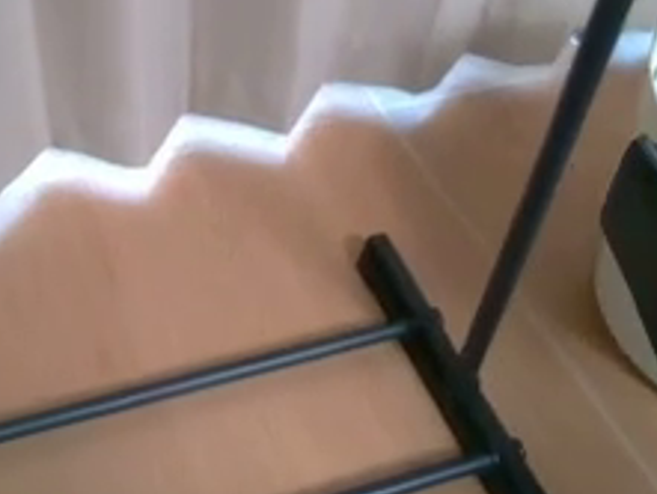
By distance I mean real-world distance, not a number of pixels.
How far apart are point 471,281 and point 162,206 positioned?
1.212ft

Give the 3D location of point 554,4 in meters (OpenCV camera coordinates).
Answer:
(0.288, -0.317, 1.311)

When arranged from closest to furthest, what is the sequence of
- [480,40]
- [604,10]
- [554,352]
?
[604,10] < [554,352] < [480,40]

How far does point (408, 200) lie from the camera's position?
121.8 cm

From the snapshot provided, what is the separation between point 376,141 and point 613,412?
0.450 m

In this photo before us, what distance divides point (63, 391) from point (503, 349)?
468 mm

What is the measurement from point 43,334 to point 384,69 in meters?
0.568

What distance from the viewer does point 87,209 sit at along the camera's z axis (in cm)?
114.1

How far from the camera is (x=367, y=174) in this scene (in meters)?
1.243

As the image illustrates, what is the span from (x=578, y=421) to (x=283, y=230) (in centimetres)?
38.2

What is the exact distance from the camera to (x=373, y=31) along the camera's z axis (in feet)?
4.075

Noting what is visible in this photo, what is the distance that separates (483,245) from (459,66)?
0.298 meters

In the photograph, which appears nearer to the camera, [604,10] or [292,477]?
[604,10]

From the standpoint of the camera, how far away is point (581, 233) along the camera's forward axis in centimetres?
121.7

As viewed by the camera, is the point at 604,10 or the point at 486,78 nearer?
the point at 604,10

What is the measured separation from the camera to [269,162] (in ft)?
4.049

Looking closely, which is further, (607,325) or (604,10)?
(607,325)

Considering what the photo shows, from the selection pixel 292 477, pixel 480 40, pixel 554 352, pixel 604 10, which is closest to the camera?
pixel 604 10

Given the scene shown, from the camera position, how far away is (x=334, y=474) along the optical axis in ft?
3.123

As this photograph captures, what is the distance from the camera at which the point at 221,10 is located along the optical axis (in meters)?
1.097

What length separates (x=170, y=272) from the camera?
1093 mm

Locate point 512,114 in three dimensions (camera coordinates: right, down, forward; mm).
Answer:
(243, -181, 1360)

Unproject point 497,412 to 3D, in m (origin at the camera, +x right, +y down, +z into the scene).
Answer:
(0.167, 0.167, 1.029)
